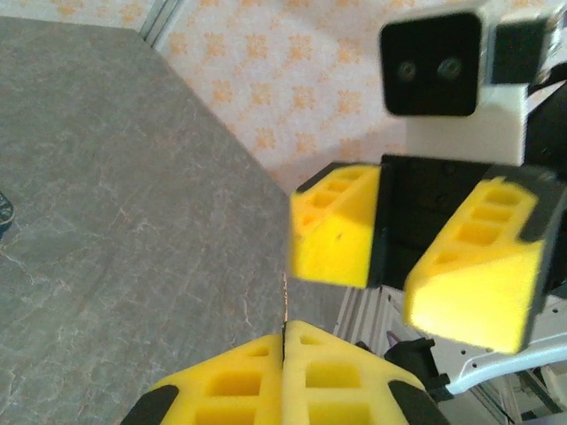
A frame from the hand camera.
Which one is farther, camera-wise: the spot at [86, 244] or the spot at [316, 292]?
[a] the spot at [86, 244]
[b] the spot at [316, 292]
[b]
Checking: how far is the spot at [459, 46] from my camera right now?
[a] 27 cm
[b] 14 cm
[b]
I'm trying to tell which is farther from the camera, the spot at [158, 224] or the spot at [133, 292].
[a] the spot at [133, 292]
[b] the spot at [158, 224]
[b]
